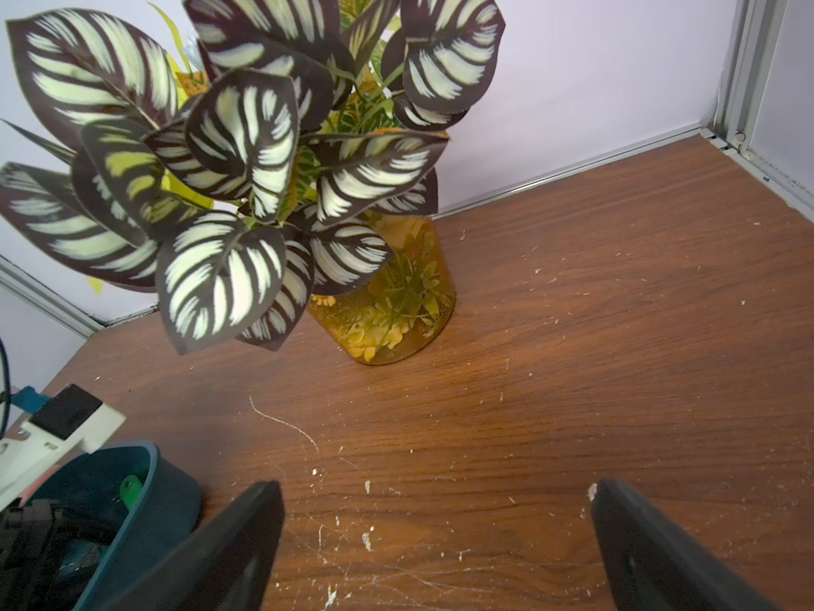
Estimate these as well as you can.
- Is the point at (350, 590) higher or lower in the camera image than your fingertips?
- lower
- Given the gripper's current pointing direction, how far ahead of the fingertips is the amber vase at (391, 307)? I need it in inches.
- around 8.8 inches
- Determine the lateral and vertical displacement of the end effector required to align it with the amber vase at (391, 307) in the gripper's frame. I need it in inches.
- left by 1.3 inches, down by 2.1 inches
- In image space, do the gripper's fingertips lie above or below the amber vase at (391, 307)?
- below
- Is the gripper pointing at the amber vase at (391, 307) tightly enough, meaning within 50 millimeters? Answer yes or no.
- no
